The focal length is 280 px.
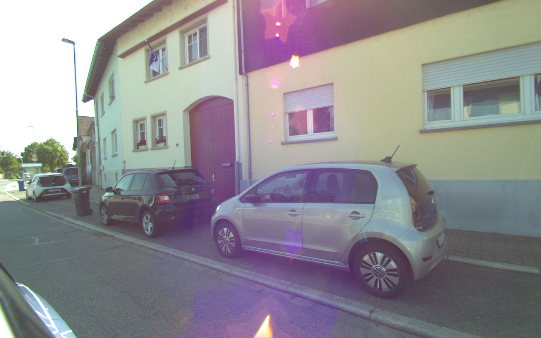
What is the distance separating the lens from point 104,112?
59.1 ft

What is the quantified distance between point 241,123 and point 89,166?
29.1 meters

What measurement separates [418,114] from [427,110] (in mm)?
214

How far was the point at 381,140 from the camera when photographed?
20.5ft

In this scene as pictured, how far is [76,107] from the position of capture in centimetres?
1531

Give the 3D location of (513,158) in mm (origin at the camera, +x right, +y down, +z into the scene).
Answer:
(4385, -173, 4986)

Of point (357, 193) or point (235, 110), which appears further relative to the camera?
point (235, 110)

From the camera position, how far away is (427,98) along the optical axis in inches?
229

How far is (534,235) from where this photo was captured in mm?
4778

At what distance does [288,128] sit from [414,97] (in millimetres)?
3155

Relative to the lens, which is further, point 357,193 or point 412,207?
point 357,193

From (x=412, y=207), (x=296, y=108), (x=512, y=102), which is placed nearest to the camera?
(x=412, y=207)

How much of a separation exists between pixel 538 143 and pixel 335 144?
359 cm

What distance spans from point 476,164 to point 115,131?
15.8 meters

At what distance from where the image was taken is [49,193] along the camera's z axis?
587 inches

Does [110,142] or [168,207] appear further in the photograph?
[110,142]

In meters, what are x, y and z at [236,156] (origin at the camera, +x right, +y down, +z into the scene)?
(-0.96, -0.38, 9.17)

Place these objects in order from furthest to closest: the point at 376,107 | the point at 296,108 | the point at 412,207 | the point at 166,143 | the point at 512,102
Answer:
the point at 166,143 > the point at 512,102 > the point at 296,108 > the point at 376,107 > the point at 412,207

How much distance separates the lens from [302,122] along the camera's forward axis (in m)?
9.98

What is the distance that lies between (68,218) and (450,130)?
11.2 metres

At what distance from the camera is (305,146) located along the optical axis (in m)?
7.33

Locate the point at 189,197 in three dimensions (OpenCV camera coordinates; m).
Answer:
(-1.64, 0.62, 6.00)

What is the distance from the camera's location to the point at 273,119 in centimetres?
793
